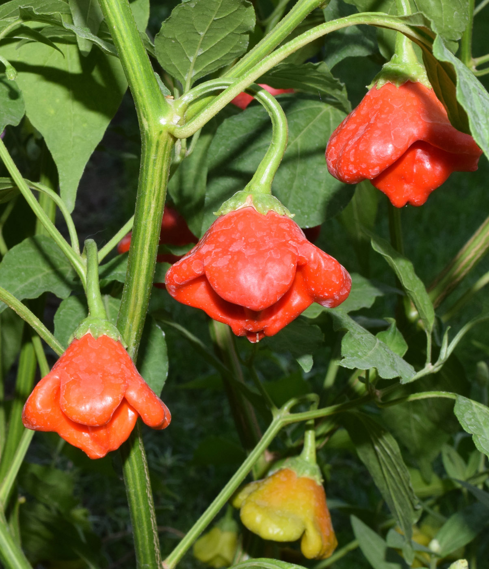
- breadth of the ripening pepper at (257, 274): 46 mm
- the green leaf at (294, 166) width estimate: 51 mm
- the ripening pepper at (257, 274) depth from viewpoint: 242 mm
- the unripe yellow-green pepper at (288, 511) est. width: 40 mm
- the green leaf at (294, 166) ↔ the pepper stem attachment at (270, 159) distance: 84 mm
